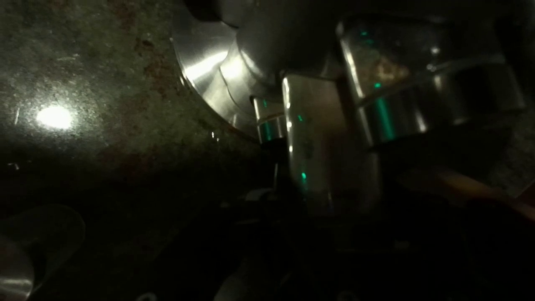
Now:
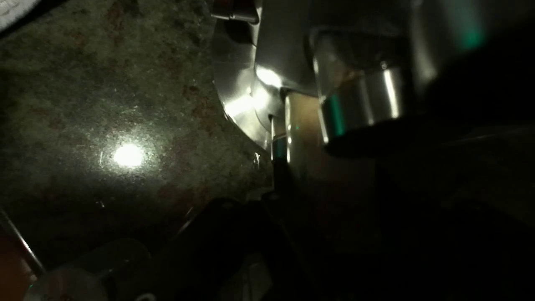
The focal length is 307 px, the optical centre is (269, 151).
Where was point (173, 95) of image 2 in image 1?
[123, 47]
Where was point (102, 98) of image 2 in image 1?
[33, 38]
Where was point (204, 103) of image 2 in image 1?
[158, 62]
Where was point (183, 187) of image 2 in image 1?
[128, 152]
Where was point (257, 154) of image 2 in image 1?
[214, 124]
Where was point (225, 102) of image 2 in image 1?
[184, 64]
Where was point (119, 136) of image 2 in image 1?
[53, 87]
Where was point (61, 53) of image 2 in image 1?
out of view
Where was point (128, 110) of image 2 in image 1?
[66, 58]
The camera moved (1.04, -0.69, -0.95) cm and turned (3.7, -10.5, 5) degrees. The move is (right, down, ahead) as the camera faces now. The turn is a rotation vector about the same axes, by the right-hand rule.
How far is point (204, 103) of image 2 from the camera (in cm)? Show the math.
In image 1: (158, 62)
Lens distortion: small
Without the rotation = (158, 62) rotated by (-3.7, 10.5, -5) degrees = (214, 94)
Parallax in x = 214 - 204 = 10 px
Pixels from centre = 214 - 269 = -55 px
Depth = (focal length · move right - pixels from centre · move ahead) / parallax = (307 · 1.04 - (-55) · (-0.95)) / 10 = (319.28 - 52.25) / 10 = 267.03 / 10 = 26.7 cm
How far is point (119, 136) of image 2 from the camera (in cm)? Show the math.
In image 1: (53, 87)
Lens distortion: small
Without the rotation = (53, 87) rotated by (-3.7, 10.5, -5) degrees = (126, 127)
Parallax in y = 127 - 136 = -9 px, too small to triangulate
Estimated depth ≈ 26.3 cm
